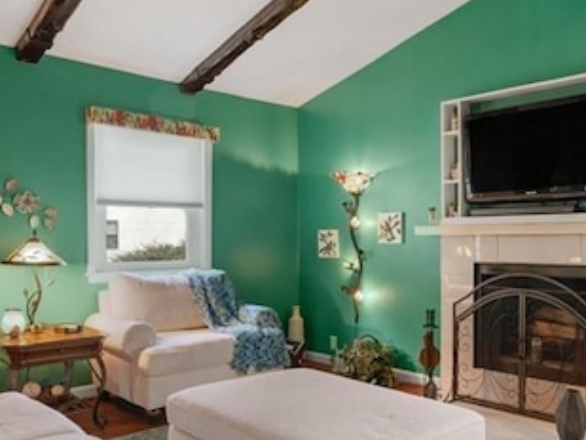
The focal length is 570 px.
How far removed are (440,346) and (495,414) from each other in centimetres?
72

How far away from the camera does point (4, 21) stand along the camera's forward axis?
403 cm

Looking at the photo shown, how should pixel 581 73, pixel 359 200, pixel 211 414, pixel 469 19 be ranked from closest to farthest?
pixel 211 414
pixel 581 73
pixel 469 19
pixel 359 200

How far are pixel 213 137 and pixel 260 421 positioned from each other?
3.47 m

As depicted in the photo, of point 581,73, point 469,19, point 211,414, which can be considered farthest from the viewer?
point 469,19

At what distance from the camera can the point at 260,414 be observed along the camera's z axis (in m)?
2.17

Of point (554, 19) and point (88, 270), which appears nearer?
point (554, 19)

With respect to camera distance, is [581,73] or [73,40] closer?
[581,73]

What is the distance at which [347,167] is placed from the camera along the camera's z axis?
17.0ft

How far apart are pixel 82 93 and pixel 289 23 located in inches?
64.8

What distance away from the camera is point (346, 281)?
204 inches

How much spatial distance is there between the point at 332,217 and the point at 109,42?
2302 millimetres

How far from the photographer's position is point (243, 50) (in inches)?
175

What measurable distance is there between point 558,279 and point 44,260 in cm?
336

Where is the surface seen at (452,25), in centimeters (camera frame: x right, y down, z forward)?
(123, -148, 432)

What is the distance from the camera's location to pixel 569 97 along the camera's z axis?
351cm

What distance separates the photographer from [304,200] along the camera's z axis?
5689mm

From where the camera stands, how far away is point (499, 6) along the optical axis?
13.2 feet

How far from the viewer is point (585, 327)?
324 cm

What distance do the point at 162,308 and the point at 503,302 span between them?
8.20 feet

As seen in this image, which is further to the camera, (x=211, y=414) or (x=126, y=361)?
(x=126, y=361)

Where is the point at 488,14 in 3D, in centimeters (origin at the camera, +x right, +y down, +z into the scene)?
(143, -149, 408)

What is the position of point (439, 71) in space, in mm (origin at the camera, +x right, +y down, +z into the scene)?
(1155, -1155, 4412)
